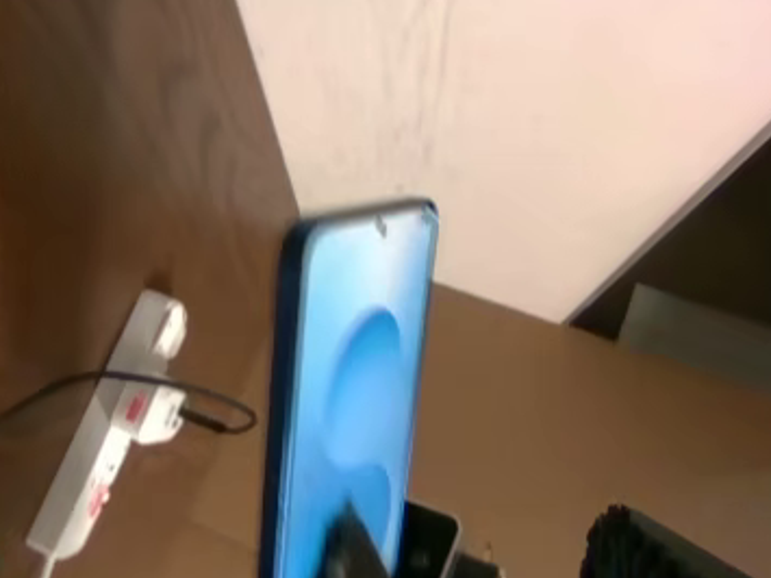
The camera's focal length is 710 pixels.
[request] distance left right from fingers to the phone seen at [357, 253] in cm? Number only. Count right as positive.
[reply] +1.8
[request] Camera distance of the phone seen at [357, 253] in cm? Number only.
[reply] 17.3
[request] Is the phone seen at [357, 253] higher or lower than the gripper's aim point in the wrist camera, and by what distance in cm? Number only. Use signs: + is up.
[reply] +0.5
